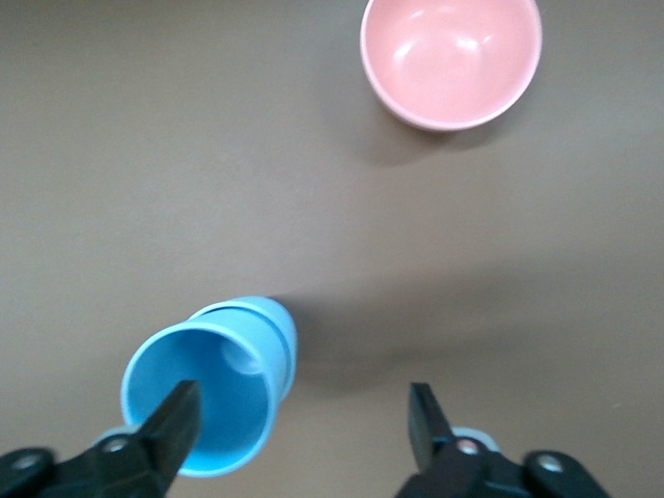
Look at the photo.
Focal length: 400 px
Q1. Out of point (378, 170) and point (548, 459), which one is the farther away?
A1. point (378, 170)

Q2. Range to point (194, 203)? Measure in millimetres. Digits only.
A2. 359

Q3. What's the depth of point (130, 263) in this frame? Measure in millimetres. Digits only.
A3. 360

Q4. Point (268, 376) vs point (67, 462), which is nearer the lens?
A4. point (67, 462)

